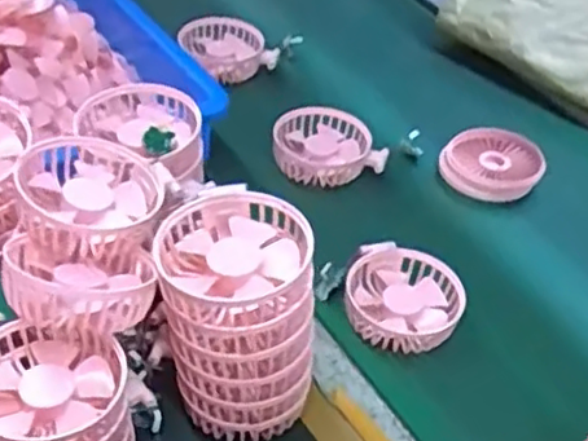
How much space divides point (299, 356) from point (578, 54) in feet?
1.899

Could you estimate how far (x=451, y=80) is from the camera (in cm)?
97.1

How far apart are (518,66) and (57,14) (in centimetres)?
49.0

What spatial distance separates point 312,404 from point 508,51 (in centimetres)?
53.7

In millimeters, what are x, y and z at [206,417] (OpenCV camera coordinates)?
(-58, 130, 521)

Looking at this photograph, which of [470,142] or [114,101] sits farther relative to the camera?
[470,142]

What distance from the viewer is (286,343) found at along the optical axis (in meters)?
0.476

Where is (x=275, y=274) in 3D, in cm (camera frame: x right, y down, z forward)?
(-1.1, 3.2, 47.1)

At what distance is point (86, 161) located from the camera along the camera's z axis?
54.8 centimetres

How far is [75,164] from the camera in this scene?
540mm

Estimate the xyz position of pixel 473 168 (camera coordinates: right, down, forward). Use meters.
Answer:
(0.167, -0.046, 0.786)

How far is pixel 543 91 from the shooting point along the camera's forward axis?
0.903 m

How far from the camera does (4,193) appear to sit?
0.524 metres

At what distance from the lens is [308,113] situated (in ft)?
2.634

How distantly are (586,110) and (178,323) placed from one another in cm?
58.5

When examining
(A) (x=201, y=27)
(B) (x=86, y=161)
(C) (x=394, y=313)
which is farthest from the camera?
(A) (x=201, y=27)

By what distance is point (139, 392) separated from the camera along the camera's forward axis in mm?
510

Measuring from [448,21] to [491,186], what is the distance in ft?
0.883

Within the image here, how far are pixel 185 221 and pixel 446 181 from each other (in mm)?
358

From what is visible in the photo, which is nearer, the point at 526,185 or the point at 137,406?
the point at 137,406

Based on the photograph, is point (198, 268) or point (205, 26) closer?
point (198, 268)

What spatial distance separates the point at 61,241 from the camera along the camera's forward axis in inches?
19.50

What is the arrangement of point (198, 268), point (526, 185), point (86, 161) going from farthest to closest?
point (526, 185) → point (86, 161) → point (198, 268)
